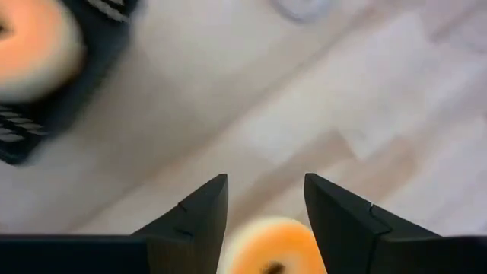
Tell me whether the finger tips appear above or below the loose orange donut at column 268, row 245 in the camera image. above
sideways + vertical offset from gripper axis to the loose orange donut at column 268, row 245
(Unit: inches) right: 0.2 in; down: 2.9 in
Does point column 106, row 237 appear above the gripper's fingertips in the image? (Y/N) N
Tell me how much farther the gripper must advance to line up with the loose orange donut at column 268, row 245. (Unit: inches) ~1.6 in
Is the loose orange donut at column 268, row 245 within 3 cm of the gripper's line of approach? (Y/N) N
